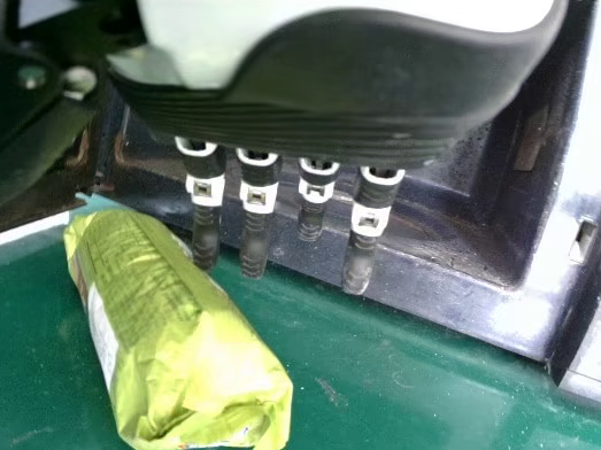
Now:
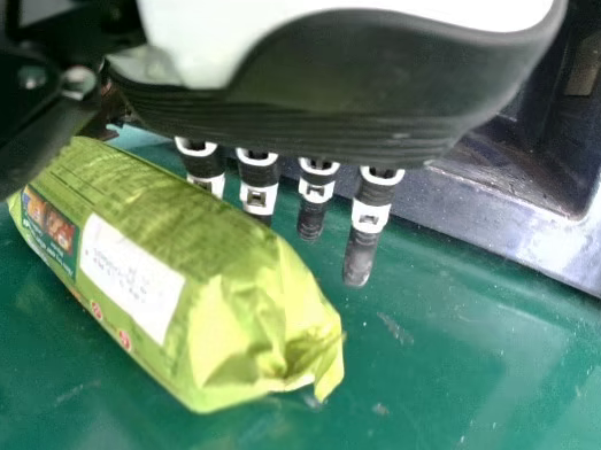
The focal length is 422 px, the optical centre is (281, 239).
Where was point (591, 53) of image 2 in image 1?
[536, 130]
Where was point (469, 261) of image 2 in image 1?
[411, 331]
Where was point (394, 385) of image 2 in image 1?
[325, 443]
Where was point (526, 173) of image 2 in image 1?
[472, 247]
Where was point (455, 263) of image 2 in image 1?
[397, 333]
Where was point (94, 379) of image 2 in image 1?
[48, 425]
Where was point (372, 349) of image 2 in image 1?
[307, 411]
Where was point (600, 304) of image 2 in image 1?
[541, 369]
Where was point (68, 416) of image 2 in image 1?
out of view
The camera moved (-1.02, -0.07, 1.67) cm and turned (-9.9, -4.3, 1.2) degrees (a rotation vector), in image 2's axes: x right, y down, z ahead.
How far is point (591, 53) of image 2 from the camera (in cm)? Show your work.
Match in image 1: (536, 130)
Lens distortion: too large to triangulate
Estimated depth ≈ 26.1 cm
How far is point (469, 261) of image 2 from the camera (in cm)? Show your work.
Match in image 1: (411, 331)
Lens distortion: too large to triangulate
Estimated depth ≈ 22.9 cm
